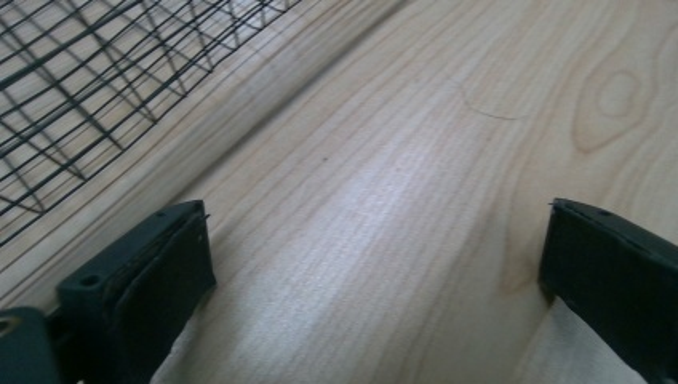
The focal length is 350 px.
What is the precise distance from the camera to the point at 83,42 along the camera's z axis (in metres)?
0.144

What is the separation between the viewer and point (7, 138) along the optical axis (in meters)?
0.121

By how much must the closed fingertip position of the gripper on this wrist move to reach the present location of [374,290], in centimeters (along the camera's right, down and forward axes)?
(0.0, 2.0, -1.8)

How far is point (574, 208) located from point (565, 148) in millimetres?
49

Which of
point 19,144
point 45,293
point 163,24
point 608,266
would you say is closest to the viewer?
point 608,266

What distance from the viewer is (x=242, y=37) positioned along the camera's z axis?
0.139m

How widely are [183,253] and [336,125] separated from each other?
68 mm

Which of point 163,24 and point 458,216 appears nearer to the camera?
point 458,216

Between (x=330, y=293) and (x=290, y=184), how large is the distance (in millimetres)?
36

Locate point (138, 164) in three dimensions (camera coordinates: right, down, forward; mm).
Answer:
(-67, -9, 115)

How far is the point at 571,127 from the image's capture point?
0.391 ft

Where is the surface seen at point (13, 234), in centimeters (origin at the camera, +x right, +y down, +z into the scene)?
(-9.8, 1.3, 10.4)

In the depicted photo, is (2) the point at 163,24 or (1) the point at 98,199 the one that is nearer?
(1) the point at 98,199

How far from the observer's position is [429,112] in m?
0.123

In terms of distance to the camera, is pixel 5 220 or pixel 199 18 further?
pixel 199 18

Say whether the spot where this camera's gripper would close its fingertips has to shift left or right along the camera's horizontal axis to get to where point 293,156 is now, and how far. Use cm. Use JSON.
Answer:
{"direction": "left", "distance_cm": 2.5}

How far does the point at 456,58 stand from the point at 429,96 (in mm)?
23

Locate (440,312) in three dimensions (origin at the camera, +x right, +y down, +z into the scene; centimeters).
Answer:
(2.7, 3.2, 9.3)

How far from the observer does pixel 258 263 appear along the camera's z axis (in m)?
0.099

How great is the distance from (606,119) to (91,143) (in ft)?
0.589

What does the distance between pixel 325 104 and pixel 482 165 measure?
0.057 meters

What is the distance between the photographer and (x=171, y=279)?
0.225 feet

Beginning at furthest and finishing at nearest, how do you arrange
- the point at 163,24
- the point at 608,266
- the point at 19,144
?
the point at 163,24 → the point at 19,144 → the point at 608,266

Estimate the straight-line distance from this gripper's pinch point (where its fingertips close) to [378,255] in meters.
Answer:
0.017

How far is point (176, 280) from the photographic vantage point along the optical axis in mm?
70

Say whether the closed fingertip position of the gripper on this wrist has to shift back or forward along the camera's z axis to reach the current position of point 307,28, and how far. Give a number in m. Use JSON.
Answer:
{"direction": "forward", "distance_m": 0.028}

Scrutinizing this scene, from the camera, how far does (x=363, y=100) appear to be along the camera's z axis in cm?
12.5
